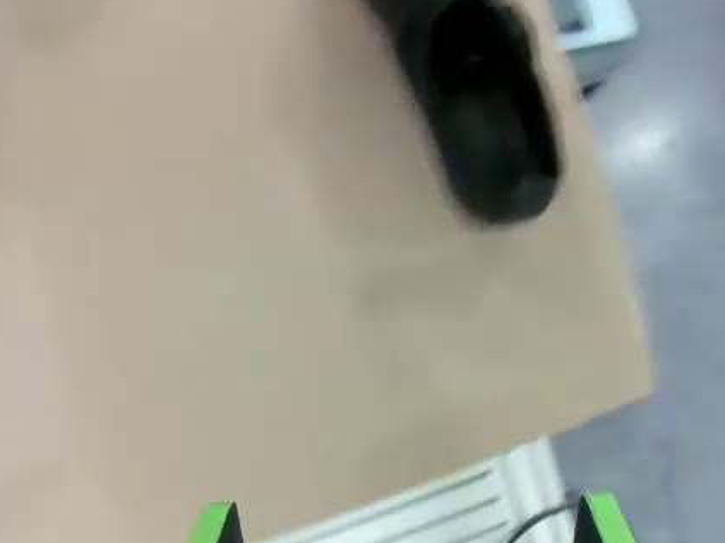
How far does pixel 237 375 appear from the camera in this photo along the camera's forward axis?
1.370ft

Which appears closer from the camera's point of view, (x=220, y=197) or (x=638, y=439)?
(x=220, y=197)

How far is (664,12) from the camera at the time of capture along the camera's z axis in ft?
4.182

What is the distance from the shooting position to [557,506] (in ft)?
1.883

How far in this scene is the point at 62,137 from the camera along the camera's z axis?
400 millimetres

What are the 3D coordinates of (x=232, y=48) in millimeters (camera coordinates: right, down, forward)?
(-89, -151, 398)

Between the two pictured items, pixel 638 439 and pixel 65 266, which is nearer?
pixel 65 266

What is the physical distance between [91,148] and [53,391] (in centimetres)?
17.7

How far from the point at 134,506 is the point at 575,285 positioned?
1.186ft

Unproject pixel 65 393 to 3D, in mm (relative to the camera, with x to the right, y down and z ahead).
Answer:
(-218, 84, 415)

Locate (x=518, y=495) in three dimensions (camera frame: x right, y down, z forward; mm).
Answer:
(153, 220, 572)

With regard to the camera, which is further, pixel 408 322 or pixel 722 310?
pixel 722 310

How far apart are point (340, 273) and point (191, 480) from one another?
0.609 feet

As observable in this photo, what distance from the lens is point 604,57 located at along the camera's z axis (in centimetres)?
86.2

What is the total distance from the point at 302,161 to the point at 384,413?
7.10 inches

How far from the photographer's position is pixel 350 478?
427 millimetres

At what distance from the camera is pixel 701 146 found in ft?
4.281

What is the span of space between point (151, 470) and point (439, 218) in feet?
0.895

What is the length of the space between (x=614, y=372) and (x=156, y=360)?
32.8cm

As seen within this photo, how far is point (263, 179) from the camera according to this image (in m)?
0.407

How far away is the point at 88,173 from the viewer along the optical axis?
0.403m
